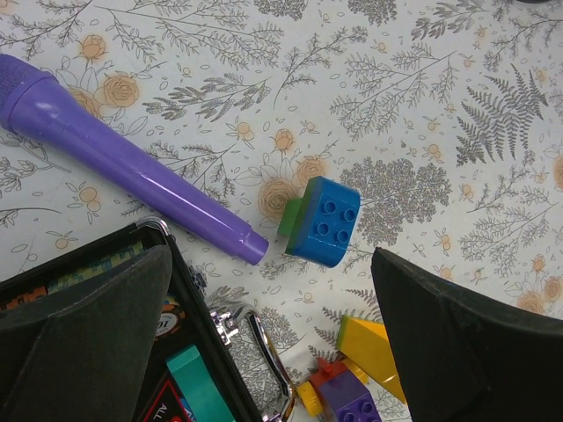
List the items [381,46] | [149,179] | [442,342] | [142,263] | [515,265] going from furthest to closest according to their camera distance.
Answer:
[515,265]
[381,46]
[149,179]
[142,263]
[442,342]

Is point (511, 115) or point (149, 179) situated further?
point (511, 115)

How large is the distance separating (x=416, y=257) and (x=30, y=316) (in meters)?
0.344

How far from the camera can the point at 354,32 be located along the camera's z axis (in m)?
0.338

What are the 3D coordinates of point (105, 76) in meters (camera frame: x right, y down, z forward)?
(-0.137, -0.112, 0.276)

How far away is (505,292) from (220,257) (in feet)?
1.062

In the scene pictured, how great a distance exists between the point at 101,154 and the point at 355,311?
0.853 ft

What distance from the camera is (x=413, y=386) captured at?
0.352 feet

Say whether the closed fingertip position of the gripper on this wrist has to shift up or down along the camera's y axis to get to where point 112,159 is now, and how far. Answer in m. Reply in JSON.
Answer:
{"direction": "up", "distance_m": 0.057}

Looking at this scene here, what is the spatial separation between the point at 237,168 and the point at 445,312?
0.783ft

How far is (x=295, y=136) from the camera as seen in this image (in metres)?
0.320

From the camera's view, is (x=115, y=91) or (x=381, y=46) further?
(x=381, y=46)

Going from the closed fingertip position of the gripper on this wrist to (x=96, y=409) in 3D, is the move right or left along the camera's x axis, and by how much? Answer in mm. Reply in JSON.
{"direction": "left", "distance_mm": 45}

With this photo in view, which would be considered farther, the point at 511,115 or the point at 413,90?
the point at 511,115

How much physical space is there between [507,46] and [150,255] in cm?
45.9

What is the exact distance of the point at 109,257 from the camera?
24.0 centimetres

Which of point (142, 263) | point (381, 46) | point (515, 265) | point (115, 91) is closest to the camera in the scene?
point (142, 263)

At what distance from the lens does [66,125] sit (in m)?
0.234

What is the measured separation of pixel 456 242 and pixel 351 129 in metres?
0.168

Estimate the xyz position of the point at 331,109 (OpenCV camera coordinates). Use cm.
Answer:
(5.4, -10.0, 33.0)

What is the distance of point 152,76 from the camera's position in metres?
0.286

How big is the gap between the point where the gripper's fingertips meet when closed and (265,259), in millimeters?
163

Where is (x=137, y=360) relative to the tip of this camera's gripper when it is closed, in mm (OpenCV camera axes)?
(-45, 31, -34)

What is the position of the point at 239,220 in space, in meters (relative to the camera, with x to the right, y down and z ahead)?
(-0.028, 0.005, 0.280)

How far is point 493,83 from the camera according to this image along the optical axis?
1.266 ft

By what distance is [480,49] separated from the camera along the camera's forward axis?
0.382 meters

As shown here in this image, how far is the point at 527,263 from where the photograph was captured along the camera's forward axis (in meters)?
0.395
